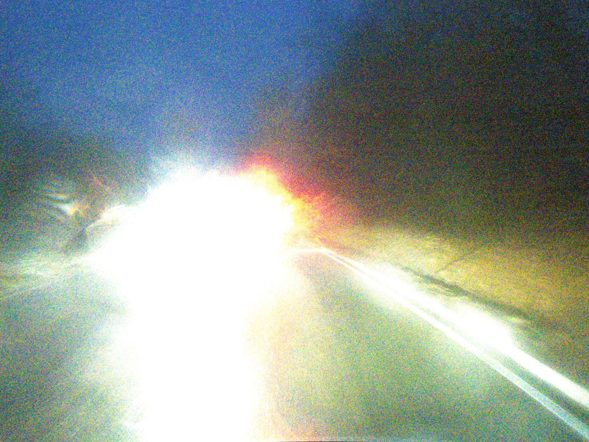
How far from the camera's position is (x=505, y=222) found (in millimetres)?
15958

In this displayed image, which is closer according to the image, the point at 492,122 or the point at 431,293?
the point at 431,293

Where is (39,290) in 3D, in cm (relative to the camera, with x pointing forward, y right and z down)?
(1207, -506, 131)

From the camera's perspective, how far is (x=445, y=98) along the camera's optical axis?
2750 cm

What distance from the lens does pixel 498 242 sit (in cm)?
1424

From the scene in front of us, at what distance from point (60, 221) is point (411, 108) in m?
23.8

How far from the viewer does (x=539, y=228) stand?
1308 centimetres

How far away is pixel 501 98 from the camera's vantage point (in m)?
18.7

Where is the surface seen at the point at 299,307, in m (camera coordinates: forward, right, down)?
(10.17, 0.09, 1.40)

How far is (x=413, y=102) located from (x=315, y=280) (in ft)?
46.6

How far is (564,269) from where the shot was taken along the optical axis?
987 centimetres

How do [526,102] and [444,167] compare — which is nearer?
[526,102]

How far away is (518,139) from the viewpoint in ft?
59.6

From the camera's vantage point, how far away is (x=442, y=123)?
2388cm

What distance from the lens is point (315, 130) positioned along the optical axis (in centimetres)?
4753

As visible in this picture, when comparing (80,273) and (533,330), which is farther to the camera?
(80,273)

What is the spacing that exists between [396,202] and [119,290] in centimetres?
2075

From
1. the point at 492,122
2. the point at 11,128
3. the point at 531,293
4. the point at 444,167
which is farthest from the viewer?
the point at 11,128

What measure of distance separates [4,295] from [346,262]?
33.4 ft

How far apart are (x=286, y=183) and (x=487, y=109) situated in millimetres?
51503

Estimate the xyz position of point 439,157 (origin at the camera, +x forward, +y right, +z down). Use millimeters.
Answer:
(25033, 6165, -2587)

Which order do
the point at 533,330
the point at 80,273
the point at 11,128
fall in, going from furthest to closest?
the point at 11,128 > the point at 80,273 > the point at 533,330

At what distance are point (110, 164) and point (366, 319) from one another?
50.0 meters
